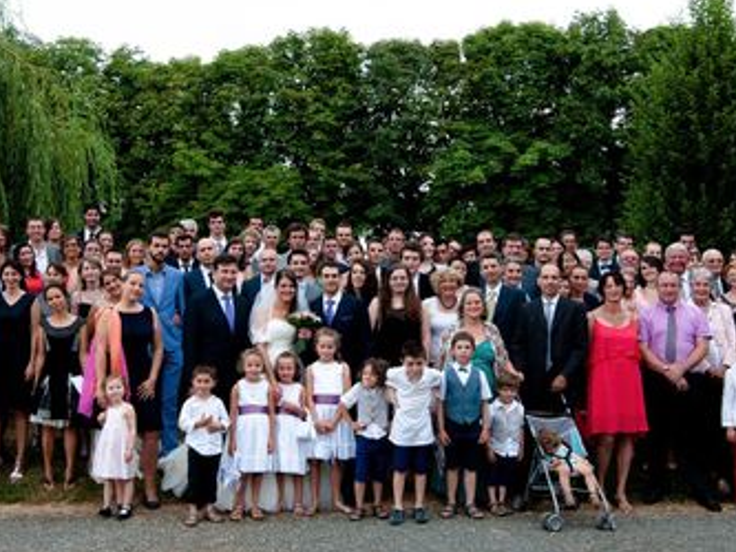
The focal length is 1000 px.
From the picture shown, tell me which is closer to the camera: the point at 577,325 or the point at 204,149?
the point at 577,325

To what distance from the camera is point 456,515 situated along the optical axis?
842 cm

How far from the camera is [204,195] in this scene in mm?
30895

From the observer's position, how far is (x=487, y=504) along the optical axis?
875 cm

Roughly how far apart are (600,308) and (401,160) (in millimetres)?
22616

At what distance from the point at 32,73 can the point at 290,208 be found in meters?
16.2

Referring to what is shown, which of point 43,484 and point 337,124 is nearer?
point 43,484

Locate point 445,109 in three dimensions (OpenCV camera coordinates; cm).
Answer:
(245, -530, 3192)

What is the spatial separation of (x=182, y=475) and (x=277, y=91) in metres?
24.1

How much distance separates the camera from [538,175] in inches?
1176

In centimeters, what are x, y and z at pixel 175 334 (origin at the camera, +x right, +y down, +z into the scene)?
(-183, 56, 949)

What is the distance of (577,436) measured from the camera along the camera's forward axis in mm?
8462

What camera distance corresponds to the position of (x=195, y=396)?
27.1 feet

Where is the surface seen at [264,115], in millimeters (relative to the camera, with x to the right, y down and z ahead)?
(-3293, -5071, 31617)

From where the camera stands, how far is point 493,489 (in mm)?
8542

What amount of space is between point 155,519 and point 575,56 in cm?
2560

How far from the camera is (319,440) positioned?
8481 millimetres

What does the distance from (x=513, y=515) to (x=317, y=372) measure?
2040mm

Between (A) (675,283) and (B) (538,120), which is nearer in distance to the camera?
(A) (675,283)

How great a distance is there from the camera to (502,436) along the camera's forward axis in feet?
27.9

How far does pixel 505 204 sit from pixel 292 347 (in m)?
22.5
